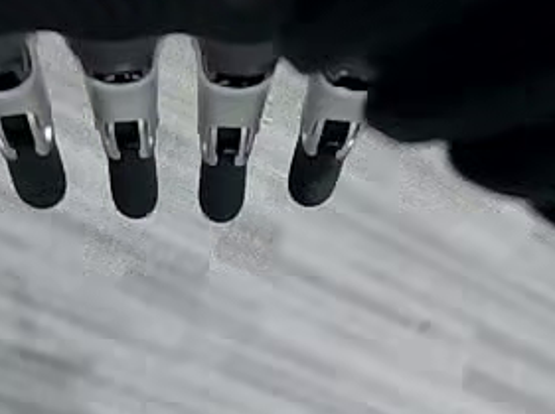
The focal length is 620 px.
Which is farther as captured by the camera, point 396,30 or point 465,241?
point 465,241

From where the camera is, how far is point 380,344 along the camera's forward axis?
833 millimetres

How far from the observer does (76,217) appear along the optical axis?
68.4cm

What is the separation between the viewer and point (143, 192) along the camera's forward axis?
200 millimetres

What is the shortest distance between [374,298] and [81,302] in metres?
0.399

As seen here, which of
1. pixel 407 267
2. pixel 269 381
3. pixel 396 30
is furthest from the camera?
pixel 407 267

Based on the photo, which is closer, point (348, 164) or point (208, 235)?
point (208, 235)

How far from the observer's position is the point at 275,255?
0.798 m

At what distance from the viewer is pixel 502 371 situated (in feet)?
3.030

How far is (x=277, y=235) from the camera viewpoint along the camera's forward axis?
0.809m

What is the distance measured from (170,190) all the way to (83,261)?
14.2 cm

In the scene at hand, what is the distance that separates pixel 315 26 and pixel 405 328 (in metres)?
0.834

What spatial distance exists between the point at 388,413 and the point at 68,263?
0.457 m

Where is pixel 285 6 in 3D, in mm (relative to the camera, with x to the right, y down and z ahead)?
(0, -20, 69)

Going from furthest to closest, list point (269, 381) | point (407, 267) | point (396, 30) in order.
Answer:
point (407, 267)
point (269, 381)
point (396, 30)

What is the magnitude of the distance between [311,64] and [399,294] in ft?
2.713

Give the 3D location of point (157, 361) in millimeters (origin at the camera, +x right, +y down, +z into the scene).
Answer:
(-136, 172, 672)

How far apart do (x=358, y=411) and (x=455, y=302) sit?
0.786ft

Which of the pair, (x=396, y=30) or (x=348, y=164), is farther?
(x=348, y=164)

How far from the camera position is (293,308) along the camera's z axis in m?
0.784

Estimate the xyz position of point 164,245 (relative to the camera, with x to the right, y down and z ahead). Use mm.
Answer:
(-133, 44, 727)

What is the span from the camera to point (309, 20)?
69 mm

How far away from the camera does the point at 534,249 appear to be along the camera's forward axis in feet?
3.398
